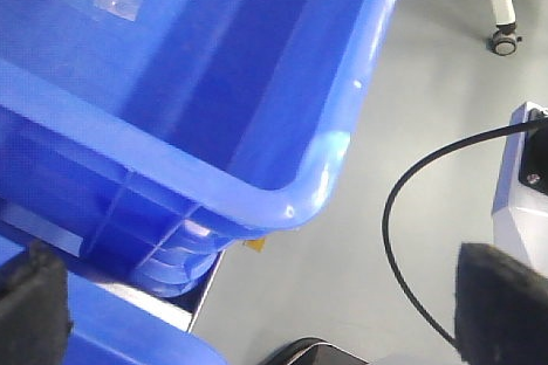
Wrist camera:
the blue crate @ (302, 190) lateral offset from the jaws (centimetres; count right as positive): 1.9
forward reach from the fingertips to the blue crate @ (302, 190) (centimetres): 9.5
